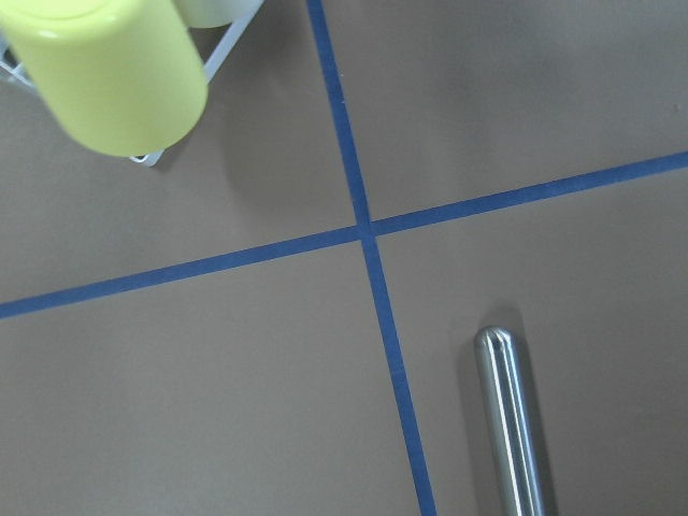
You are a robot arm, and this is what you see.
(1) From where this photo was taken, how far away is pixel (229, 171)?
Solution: 32.4 cm
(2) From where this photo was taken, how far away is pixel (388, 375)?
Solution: 31.9 cm
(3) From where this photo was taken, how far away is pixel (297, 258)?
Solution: 32.2 cm
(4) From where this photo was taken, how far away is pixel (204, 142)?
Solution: 32.5 cm
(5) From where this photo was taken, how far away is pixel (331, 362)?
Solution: 32.1 cm
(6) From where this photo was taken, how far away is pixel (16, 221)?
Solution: 33.2 cm
